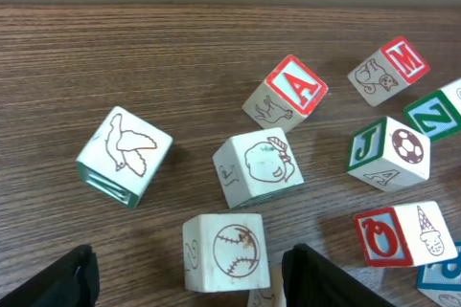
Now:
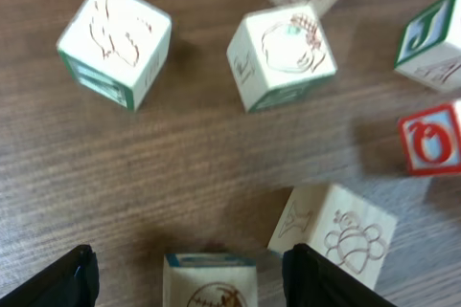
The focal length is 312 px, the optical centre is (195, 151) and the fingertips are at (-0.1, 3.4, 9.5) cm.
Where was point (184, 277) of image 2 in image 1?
out of view
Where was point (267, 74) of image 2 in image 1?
[250, 184]
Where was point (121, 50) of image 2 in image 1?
[131, 162]
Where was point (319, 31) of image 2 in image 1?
[289, 148]
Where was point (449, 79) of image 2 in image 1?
[389, 183]
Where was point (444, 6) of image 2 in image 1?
[378, 129]
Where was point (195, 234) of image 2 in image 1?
out of view
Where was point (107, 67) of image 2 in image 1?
[119, 177]
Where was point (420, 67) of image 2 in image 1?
[366, 174]
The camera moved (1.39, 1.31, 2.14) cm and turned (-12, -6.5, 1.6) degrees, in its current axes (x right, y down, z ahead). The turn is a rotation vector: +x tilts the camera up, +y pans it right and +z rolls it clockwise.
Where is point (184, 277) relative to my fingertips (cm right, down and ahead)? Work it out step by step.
In image 1: out of view, so can't triangulate
Depth by eye ≈ 9.6 cm
Right of the camera = (x - centre x) × depth / focal length = (184 - 195) × 9.6 / 312 = -0.3 cm
Down from the camera = (y - centre y) × depth / focal length = (277 - 151) × 9.6 / 312 = 3.9 cm
From the fingertips = (right, down, depth) - fingertips = (-0.3, 3.9, 9.6) - (-0.1, 3.4, 9.5) = (-0.2, 0.5, 0.1) cm
If I closed now, would that point be between the fingertips? yes
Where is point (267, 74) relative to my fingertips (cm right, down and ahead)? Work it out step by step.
In image 1: (250, 184)
Lens distortion: small
With the camera's turn undone = (250, 184) rotated by (12, 6.5, -1.6) degrees = (288, 116)
Disparity in y = 116 - 74 = 42 px
Pixels from centre = 116 - 151 = -35 px
Depth = (focal length × move down - pixels from centre × move ahead) / disparity = (312 × 1.31 - (-35) × 2.14) / 42 = (408.72 - (-74.9)) / 42 = 483.62 / 42 = 11.5 cm
Right of the camera = (x - centre x) × depth / focal length = (267 - 195) × 11.5 / 312 = 2.7 cm
Down from the camera = (y - centre y) × depth / focal length = (74 - 151) × 11.5 / 312 = -2.8 cm
From the fingertips = (right, down, depth) - fingertips = (2.7, -2.8, 11.5) - (-0.1, 3.4, 9.5) = (2.8, -6.2, 2.0) cm
If I closed now, would that point be between the fingertips? no
